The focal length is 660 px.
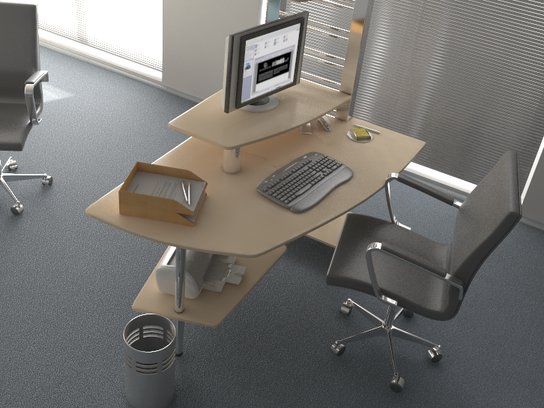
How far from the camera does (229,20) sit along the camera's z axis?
4598 millimetres

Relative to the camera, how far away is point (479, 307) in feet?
11.6

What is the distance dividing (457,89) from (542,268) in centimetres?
118

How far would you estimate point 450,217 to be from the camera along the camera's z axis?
4.17 metres

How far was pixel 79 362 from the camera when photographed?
2.97 metres

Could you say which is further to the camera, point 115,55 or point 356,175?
point 115,55

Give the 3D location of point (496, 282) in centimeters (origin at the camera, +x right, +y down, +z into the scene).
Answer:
(124, 43, 370)

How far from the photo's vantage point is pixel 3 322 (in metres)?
3.12

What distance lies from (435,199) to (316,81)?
1140mm

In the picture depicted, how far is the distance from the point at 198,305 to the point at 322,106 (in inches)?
44.8

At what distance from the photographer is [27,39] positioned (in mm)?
3623

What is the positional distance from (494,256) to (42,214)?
2616 millimetres

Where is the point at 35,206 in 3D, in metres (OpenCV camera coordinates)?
(-1.37, 0.01, 3.84)

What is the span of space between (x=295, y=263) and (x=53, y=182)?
158 cm

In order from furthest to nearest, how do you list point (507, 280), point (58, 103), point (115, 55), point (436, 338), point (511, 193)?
1. point (115, 55)
2. point (58, 103)
3. point (507, 280)
4. point (436, 338)
5. point (511, 193)

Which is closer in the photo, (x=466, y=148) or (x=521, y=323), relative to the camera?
(x=521, y=323)

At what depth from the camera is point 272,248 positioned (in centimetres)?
260

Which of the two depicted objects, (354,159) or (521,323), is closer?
(354,159)

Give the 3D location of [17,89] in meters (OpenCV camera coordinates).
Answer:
(-1.44, -0.65, 3.75)

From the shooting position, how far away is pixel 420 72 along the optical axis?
164 inches

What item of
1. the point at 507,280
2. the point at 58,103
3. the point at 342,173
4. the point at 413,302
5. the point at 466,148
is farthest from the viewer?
the point at 58,103

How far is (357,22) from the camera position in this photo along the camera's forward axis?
3208 mm

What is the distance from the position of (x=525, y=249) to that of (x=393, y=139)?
1.22 m
